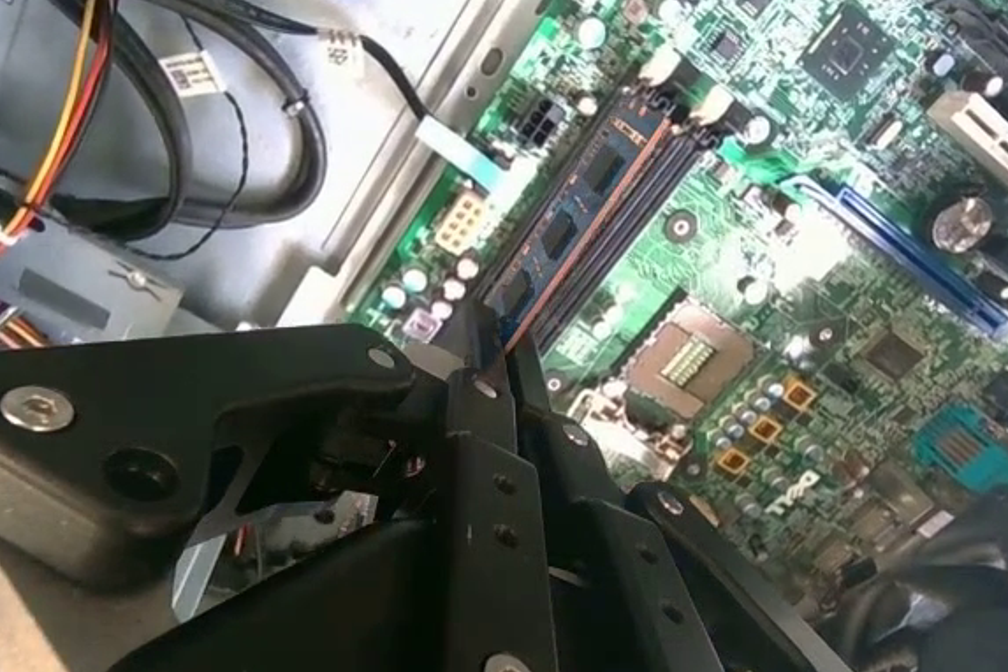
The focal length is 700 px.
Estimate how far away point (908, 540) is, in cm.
28.2
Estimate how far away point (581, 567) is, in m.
0.093
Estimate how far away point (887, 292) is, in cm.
25.7
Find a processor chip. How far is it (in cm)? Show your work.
Location: (697, 352)
Opposite edges: (656, 401), (723, 322)
Size in the image = √((723 - 656)² + (401 - 322)²) = 104 px
Physical size ≈ 3.9 cm
Depth = focal length × physical size / size in the image = 700 × 3.9 / 104 = 26.2 cm
